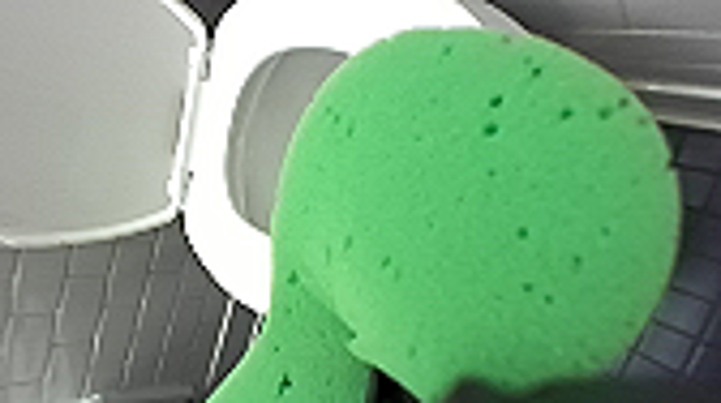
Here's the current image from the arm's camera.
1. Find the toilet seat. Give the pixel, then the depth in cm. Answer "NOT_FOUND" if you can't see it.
(225, 250), 46.3 centimeters
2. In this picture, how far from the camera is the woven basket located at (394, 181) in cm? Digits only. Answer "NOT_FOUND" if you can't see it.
NOT_FOUND
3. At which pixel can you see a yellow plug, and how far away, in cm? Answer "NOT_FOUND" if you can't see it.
NOT_FOUND
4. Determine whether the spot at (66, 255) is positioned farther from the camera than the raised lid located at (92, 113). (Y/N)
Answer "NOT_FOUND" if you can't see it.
Y
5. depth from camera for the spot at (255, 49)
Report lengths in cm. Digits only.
45.7
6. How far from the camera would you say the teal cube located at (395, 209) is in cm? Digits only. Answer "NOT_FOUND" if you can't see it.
NOT_FOUND
